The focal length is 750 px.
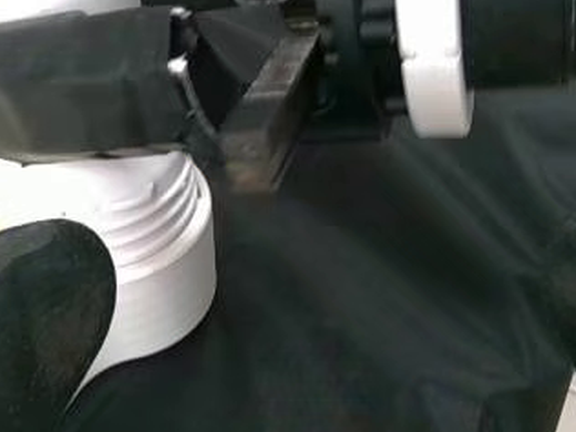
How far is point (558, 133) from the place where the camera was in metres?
0.281

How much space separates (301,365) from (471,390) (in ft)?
0.141

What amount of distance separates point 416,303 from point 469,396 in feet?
0.106

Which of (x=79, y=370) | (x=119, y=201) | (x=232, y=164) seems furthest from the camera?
(x=119, y=201)

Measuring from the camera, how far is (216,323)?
202mm

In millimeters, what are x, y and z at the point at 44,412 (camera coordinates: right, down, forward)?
(-26, 21, 78)

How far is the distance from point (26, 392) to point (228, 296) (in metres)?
0.136

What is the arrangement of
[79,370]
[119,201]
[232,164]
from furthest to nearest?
1. [119,201]
2. [232,164]
3. [79,370]

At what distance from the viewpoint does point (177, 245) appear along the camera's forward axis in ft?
0.621

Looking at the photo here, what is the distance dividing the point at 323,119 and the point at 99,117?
0.043m

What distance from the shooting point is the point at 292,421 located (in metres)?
0.180

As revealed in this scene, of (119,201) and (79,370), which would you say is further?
(119,201)

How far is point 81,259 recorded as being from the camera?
0.294 feet

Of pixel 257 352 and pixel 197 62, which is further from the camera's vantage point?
pixel 257 352

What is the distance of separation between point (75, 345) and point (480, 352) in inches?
5.37

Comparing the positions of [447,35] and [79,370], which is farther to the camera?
[447,35]

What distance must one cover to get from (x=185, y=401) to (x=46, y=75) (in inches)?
3.49

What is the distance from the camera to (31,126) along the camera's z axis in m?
0.146

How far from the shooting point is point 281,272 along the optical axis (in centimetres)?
21.7

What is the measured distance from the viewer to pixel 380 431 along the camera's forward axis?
179 mm

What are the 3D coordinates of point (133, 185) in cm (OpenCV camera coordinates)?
(-3.6, -0.7, 17.3)

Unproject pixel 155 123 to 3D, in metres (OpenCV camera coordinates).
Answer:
(-0.023, -0.016, 0.130)

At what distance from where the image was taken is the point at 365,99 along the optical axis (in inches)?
5.49
